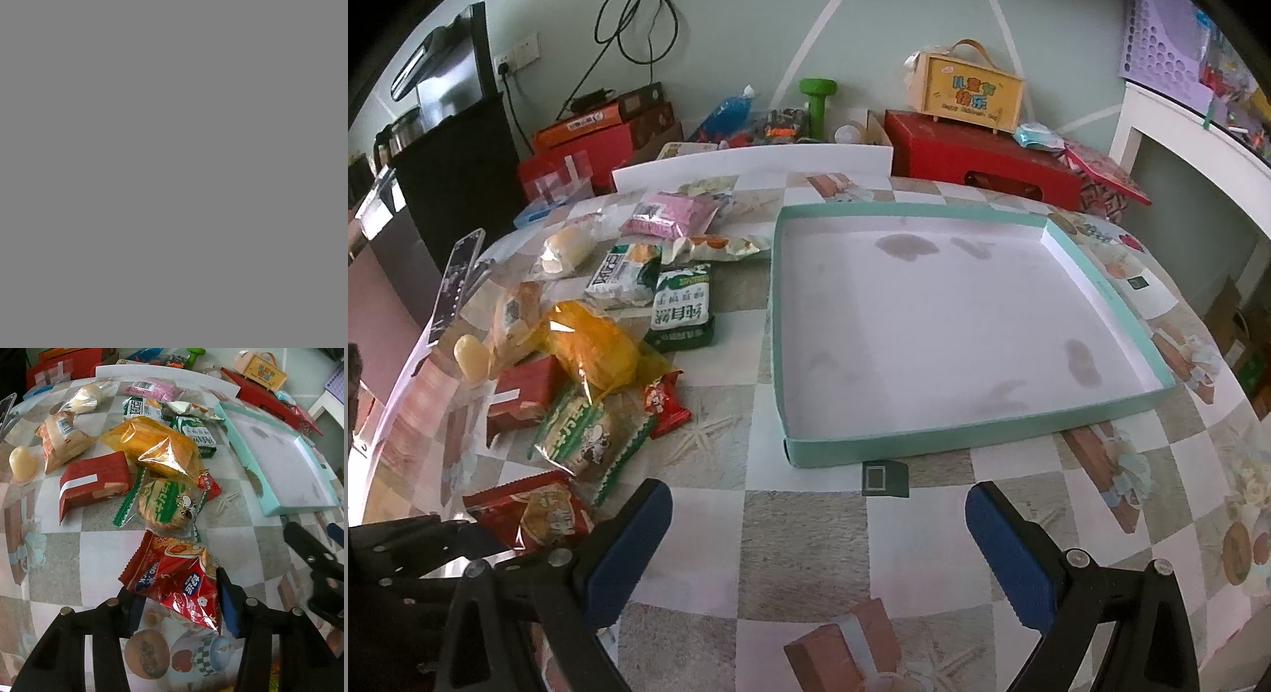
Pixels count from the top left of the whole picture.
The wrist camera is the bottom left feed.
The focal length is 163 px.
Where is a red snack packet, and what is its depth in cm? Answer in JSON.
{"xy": [178, 573], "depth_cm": 9.3}
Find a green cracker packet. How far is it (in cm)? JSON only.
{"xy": [168, 504], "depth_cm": 13.9}
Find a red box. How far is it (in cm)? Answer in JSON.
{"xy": [93, 480], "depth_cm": 12.4}
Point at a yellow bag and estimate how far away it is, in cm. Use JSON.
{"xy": [154, 446], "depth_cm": 13.3}
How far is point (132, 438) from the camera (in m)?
0.13
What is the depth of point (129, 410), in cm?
16.4
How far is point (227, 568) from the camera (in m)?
0.16
